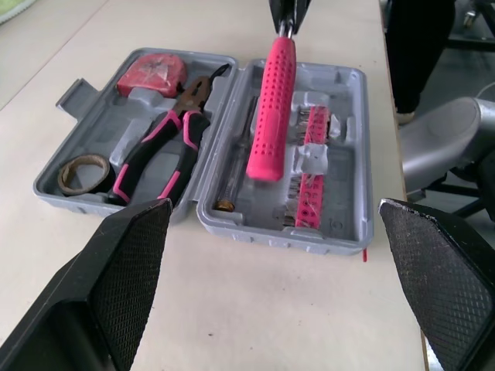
straight-line distance the hammer to the open tool case (centimetres):
8.5
grip width for the hammer (centimetres):
2.2
true length of the hammer (centimetres):
10.5
depth of the hammer (centimetres):
20.5
